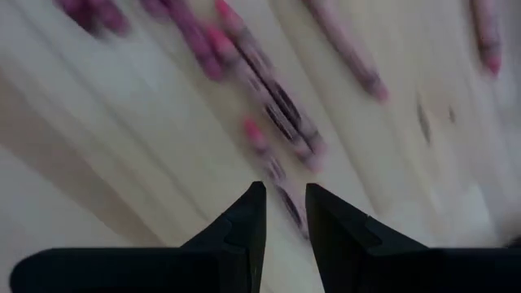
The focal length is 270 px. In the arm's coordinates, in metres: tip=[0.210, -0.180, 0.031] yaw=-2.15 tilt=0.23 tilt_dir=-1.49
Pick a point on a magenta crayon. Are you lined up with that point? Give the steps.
Magenta crayon: pixel (337, 28)
Where the gripper would land: (270, 166)
Error right in the image ~ 0.034 m
Error up in the image ~ 0.072 m
Image right, in the arm's axes = (cos(yaw), sin(yaw)) = (cos(-2.15), sin(-2.15)) = (-0.547, -0.837)
Image up, in the arm's axes = (-sin(yaw), cos(yaw)) = (0.837, -0.547)
Move = error right * image right + error up * image up = 0.034 * (-0.547, -0.837) + 0.072 * (0.837, -0.547) = (0.042, -0.068) m
Goal = tip + move = (0.210, -0.180) + (0.042, -0.068) = (0.252, -0.248) m
Length of the move = sqrt(0.042**2 + (-0.068)**2) = 0.080 m
Lined up (within 0.02 m)? 0.080 >= 0.02, so no
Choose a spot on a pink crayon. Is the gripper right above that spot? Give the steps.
Pink crayon: pixel (225, 48)
Where the gripper would land: (270, 166)
Error right in the image ~ -0.023 m
Error up in the image ~ 0.060 m
Image right, in the arm's axes = (cos(yaw), sin(yaw)) = (cos(-2.15), sin(-2.15)) = (-0.547, -0.837)
Image up, in the arm's axes = (-sin(yaw), cos(yaw)) = (0.837, -0.547)
Move = error right * image right + error up * image up = -0.023 * (-0.547, -0.837) + 0.060 * (0.837, -0.547) = (0.063, -0.014) m
Goal = tip + move = (0.210, -0.180) + (0.063, -0.014) = (0.273, -0.194) m
Length of the move = sqrt(0.063**2 + (-0.014)**2) = 0.065 m
Lined up (within 0.02 m)? 0.065 >= 0.02, so no
